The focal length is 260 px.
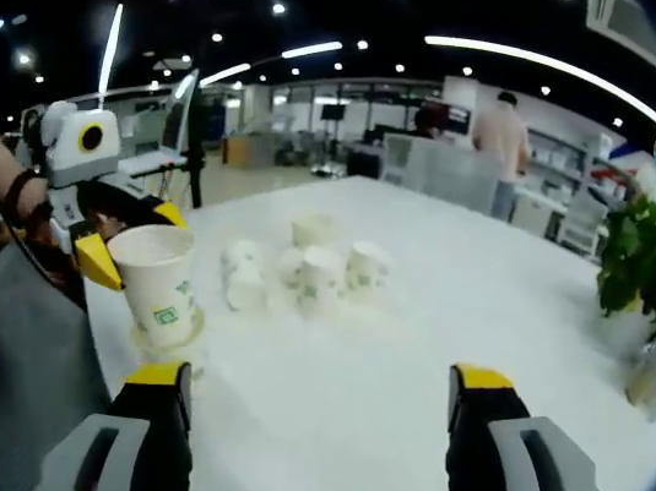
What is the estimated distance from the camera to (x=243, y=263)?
0.334m

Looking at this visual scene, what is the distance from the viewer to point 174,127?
58.5 cm

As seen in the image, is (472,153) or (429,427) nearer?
(429,427)

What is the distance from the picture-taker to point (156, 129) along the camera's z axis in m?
4.563

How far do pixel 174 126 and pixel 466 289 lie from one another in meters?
0.816

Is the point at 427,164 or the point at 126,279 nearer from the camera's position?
the point at 126,279

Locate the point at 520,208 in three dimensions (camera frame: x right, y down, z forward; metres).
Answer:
(2.010, -0.396, 2.160)

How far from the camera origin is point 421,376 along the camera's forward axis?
0.259 metres

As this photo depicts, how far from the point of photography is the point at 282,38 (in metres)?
3.499

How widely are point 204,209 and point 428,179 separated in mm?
932

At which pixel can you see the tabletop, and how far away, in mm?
(427, 371), 265 mm

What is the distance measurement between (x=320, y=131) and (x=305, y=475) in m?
5.730

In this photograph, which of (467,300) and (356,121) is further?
(356,121)

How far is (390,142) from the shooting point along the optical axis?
2201 millimetres

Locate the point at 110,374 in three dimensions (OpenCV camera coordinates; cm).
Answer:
(-24.5, 14.5, 19.0)

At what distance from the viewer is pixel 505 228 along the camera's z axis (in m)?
0.839

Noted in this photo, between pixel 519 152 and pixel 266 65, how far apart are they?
518.7cm

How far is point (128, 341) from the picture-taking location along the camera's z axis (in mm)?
242
